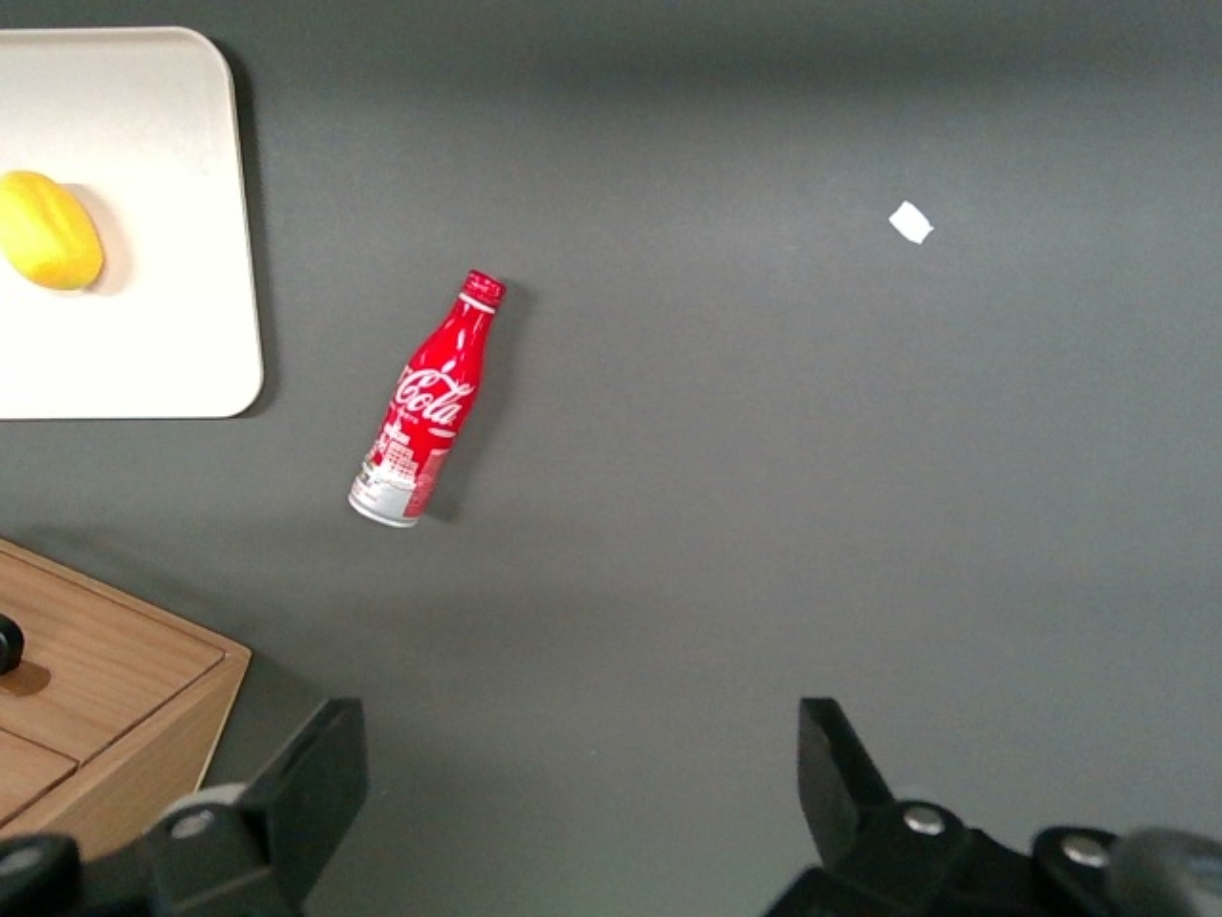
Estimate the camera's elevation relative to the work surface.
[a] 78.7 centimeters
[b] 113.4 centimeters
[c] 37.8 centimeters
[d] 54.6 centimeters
[d] 54.6 centimeters
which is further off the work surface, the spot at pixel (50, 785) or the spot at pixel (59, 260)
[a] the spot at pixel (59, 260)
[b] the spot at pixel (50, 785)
[b] the spot at pixel (50, 785)
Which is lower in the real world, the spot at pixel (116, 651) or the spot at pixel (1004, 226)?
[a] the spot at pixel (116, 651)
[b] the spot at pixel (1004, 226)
[b] the spot at pixel (1004, 226)
